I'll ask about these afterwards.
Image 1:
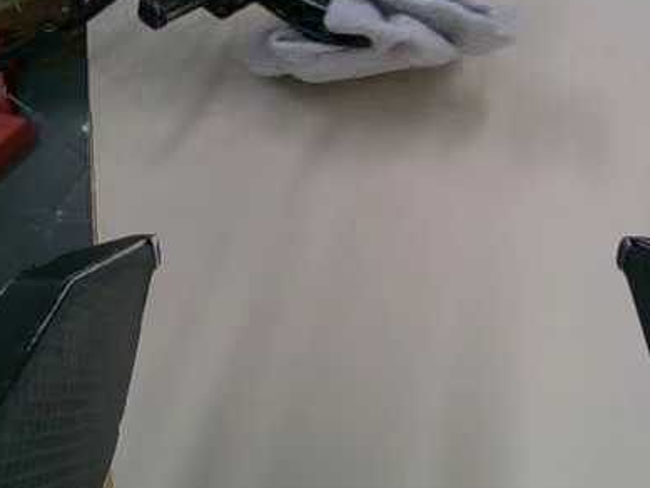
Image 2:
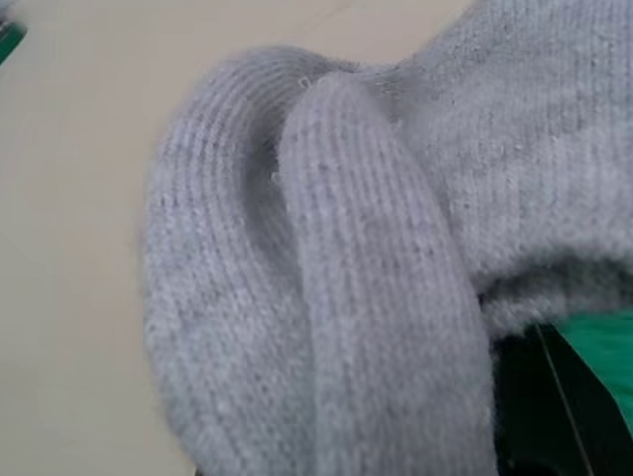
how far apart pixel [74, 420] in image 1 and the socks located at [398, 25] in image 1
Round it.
My estimate is 0.26 m.
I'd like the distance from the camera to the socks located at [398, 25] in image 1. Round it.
The depth is 0.30 m.
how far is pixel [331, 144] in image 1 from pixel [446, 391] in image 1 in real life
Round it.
About 0.15 m.
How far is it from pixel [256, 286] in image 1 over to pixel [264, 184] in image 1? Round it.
Around 0.06 m.
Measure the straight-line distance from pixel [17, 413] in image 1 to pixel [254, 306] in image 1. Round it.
I get 0.22 m.
